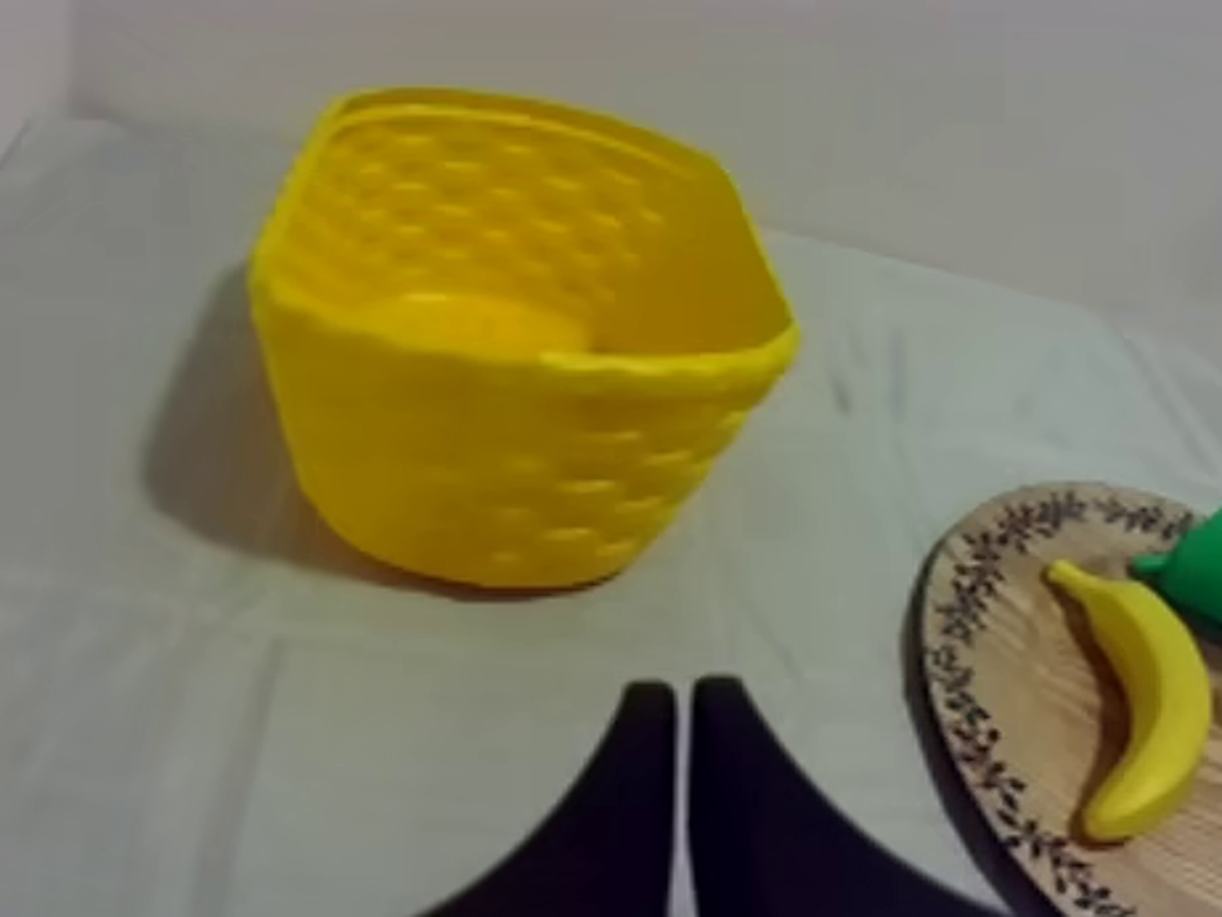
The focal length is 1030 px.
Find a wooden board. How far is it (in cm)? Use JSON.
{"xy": [1191, 902], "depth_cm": 33.3}
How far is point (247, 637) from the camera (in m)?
0.336
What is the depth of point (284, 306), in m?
0.292
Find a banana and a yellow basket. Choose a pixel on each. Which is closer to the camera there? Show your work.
Banana: at (1143, 634), depth ≈ 40.6 cm
Yellow basket: at (512, 420), depth ≈ 31.2 cm
Depths: 31.2 < 40.6
Closer to the camera: yellow basket
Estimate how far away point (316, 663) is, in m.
0.336
